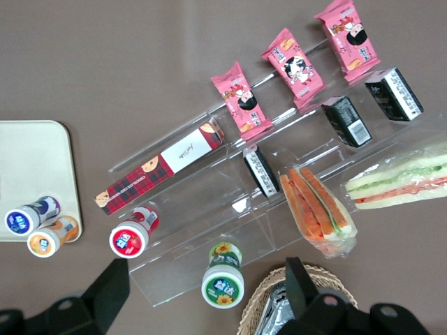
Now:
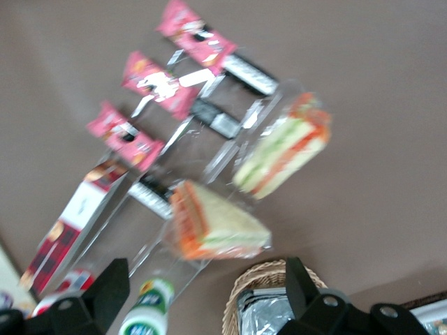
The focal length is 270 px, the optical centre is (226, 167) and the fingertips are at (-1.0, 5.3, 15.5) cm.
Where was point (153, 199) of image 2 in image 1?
[261, 172]
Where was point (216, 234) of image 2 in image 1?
[345, 228]
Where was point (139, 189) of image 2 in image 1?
[252, 158]
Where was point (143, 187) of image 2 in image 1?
[256, 158]
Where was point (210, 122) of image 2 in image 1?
[349, 124]
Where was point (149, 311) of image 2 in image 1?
[235, 271]
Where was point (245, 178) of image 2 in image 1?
[361, 186]
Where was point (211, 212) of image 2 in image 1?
[339, 206]
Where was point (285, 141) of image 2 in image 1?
[441, 170]
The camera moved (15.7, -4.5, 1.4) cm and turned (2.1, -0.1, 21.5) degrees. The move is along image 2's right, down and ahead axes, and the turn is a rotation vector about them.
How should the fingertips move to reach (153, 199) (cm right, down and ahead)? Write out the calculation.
In image 1: (261, 172)
Lens distortion: small
Corrected for the turn = (261, 172) rotated by (-2.1, 0.1, -21.5) degrees = (263, 168)
Parallax in x = 263 - 153 = 110 px
Pixels from centre = 263 - 226 = 37 px
Depth = (focal length × move right - pixels from centre × move ahead) / parallax = (270 × 15.7 - 37 × 1.4) / 110 = (4239 - 51.8) / 110 = 4187.2 / 110 = 38.1 cm
Right of the camera = (x - centre x) × depth / focal length = (153 - 226) × 38.1 / 270 = -10.3 cm
Down from the camera = (y - centre y) × depth / focal length = (199 - 167) × 38.1 / 270 = 4.5 cm
From the fingertips = (right, down, depth) - fingertips = (-10.3, 4.5, 38.1) - (-1.0, 5.3, 15.5) = (-9.3, -0.8, 22.6) cm
Between the fingers? no
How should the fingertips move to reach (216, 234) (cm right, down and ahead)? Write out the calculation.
In image 1: (345, 228)
Lens distortion: small
Corrected for the turn = (345, 228) rotated by (-2.1, 0.1, -21.5) degrees = (362, 190)
Parallax in x = 362 - 216 = 146 px
Pixels from centre = 362 - 226 = 136 px
Depth = (focal length × move right - pixels from centre × move ahead) / parallax = (270 × 15.7 - 136 × 1.4) / 146 = (4239 - 190.4) / 146 = 4048.6 / 146 = 27.7 cm
Right of the camera = (x - centre x) × depth / focal length = (216 - 226) × 27.7 / 270 = -1.0 cm
Down from the camera = (y - centre y) × depth / focal length = (234 - 167) × 27.7 / 270 = 6.9 cm
From the fingertips = (right, down, depth) - fingertips = (-1.0, 6.9, 27.7) - (-1.0, 5.3, 15.5) = (0.0, 1.6, 12.2) cm
Between the fingers? no
